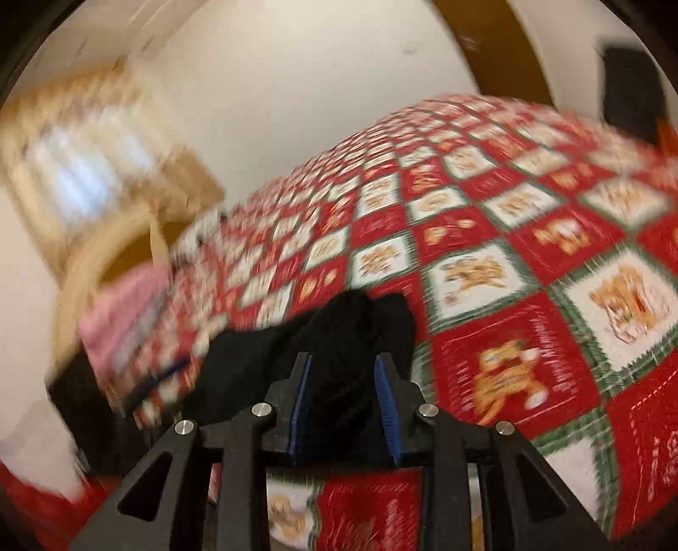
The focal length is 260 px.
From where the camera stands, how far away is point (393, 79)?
1626 millimetres

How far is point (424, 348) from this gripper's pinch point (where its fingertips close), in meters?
0.082

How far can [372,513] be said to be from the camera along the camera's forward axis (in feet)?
0.385

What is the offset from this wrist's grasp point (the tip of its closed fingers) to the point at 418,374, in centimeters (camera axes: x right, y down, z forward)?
(5.3, 2.1, 4.3)

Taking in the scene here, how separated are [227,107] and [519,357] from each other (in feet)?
8.568

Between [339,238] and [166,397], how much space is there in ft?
1.506

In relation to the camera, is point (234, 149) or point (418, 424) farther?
point (234, 149)

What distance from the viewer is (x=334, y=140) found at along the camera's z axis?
6.599ft

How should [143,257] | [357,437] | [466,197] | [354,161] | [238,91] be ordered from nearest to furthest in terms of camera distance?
[357,437] < [466,197] < [354,161] < [143,257] < [238,91]

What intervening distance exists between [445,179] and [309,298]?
0.309 m

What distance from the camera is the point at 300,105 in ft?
5.914

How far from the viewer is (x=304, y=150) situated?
2060mm

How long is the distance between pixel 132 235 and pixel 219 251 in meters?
0.822

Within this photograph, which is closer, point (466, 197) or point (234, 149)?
point (466, 197)

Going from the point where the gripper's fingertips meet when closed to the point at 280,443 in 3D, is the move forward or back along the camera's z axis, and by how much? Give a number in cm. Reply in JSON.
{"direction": "back", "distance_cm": 6.3}

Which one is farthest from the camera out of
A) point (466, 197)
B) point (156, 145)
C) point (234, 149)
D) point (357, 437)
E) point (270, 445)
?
point (234, 149)

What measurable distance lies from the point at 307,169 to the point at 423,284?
1.098 metres

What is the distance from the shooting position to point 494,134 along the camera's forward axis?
424 millimetres

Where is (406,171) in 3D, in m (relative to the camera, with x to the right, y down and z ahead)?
(0.136, -0.257, 0.499)

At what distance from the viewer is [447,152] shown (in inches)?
18.39

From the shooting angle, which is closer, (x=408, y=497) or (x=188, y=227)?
(x=408, y=497)

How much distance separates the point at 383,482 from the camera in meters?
0.130

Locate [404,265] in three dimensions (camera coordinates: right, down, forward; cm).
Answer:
(7.0, -3.0, 28.6)

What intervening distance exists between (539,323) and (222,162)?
2.646m

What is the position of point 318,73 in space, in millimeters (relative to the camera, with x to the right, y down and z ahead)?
(-197, -1835, 1612)

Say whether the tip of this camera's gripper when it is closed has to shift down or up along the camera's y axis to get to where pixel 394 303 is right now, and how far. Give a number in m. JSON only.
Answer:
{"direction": "up", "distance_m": 0.026}

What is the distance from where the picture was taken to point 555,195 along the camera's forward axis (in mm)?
202
